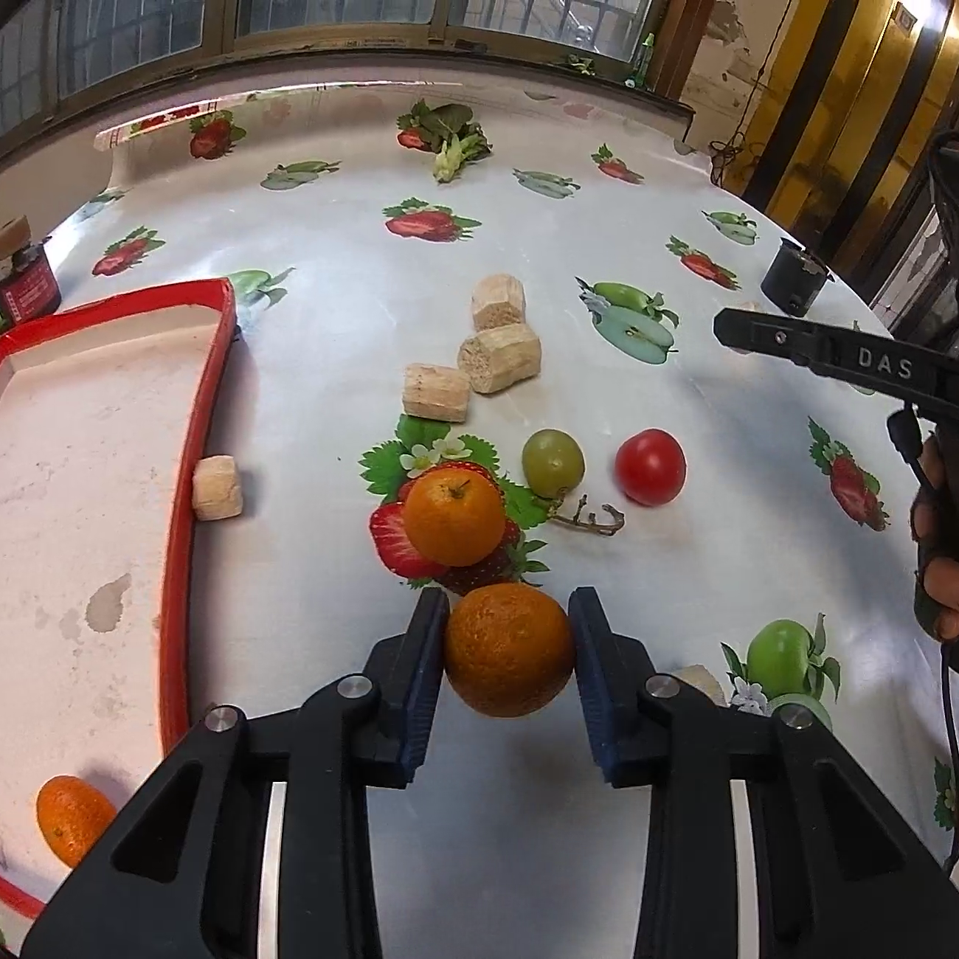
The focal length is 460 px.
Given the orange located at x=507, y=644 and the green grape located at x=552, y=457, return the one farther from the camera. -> green grape
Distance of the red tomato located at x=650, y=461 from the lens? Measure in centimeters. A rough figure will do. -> 18
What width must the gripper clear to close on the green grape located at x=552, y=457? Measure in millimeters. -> 25
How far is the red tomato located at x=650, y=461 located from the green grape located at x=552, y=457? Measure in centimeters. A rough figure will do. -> 4
